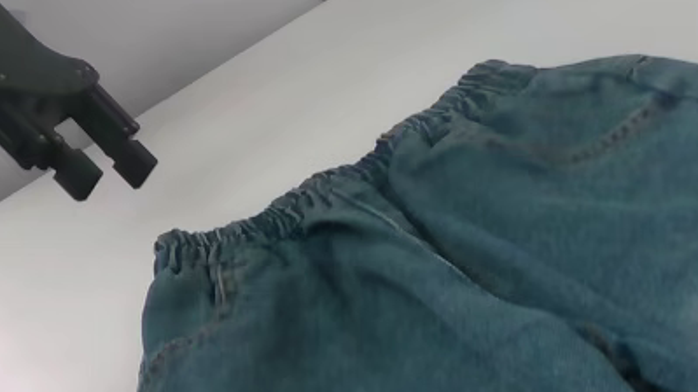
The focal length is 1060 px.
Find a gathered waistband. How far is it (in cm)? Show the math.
Location: (494, 77)
Endpoints: (169, 267), (536, 68)
Span in pixels = sqrt((536 - 169)**2 + (267 - 68)**2) = 417 px
Actual span ~ 23.5 cm
Depth = focal length * actual span / span in pixels = 1060 * 23.5 / 417 = 59.7 cm
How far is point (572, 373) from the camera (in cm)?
38.2
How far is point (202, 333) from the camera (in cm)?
54.8
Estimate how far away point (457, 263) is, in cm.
49.7
